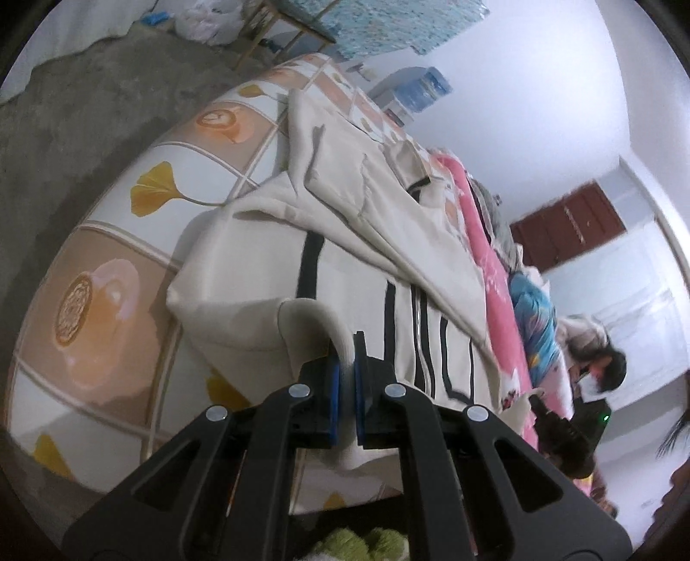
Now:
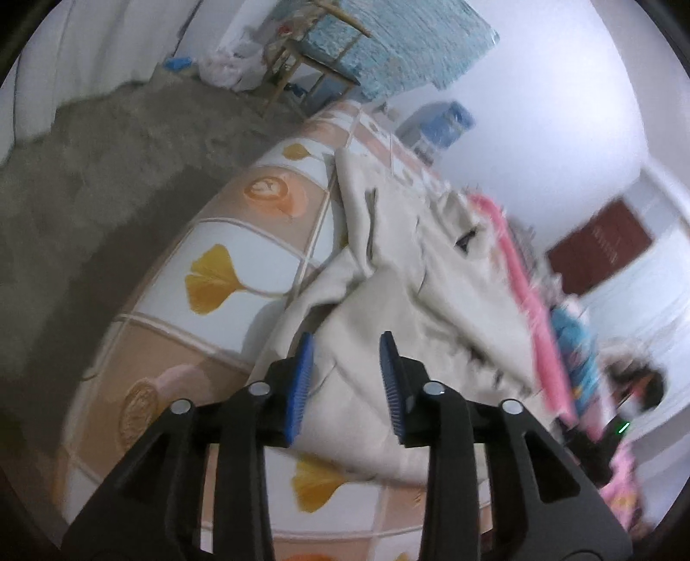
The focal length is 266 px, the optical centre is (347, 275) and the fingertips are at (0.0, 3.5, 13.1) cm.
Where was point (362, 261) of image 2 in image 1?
[299, 183]
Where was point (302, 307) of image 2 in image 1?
[231, 213]
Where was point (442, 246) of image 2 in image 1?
[389, 184]
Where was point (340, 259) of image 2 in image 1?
[277, 179]
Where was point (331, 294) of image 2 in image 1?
[261, 202]
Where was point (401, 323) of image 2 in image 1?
[335, 244]
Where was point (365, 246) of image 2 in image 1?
[304, 171]
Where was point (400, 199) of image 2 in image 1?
[349, 138]
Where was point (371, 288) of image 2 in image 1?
[305, 206]
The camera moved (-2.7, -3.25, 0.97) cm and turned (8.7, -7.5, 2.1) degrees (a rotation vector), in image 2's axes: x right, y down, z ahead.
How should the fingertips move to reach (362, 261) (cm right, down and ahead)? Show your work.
In image 1: (299, 183)
Lens distortion: too large to triangulate
Depth ≈ 21.4 cm
Right of the camera = (x − centre x) × depth ÷ focal length = (362 − 347) × 21.4 ÷ 266 = 1.2 cm
Down from the camera = (y − centre y) × depth ÷ focal length = (261 − 275) × 21.4 ÷ 266 = -1.1 cm
Offset = (right, down, depth) − fingertips = (1.2, -1.1, 21.4) − (0.0, 3.5, 13.1) = (1.2, -4.6, 8.3) cm
Between the fingers? no
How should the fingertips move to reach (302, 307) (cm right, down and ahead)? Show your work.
In image 1: (231, 213)
Lens distortion: too large to triangulate
Depth ≈ 15.9 cm
Right of the camera = (x − centre x) × depth ÷ focal length = (302 − 347) × 15.9 ÷ 266 = -2.7 cm
Down from the camera = (y − centre y) × depth ÷ focal length = (307 − 275) × 15.9 ÷ 266 = 1.9 cm
Offset = (right, down, depth) − fingertips = (-2.7, 1.9, 15.9) − (0.0, 3.5, 13.1) = (-2.7, -1.6, 2.8) cm
Between the fingers? no
